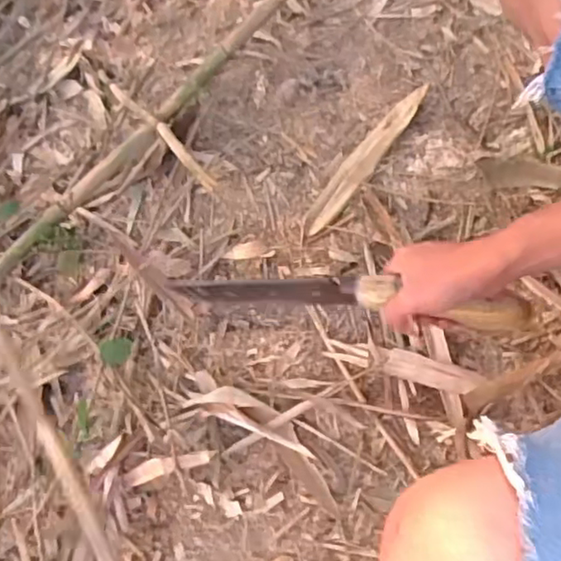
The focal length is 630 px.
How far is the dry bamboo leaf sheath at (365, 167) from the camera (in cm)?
89.0
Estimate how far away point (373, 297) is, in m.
0.620
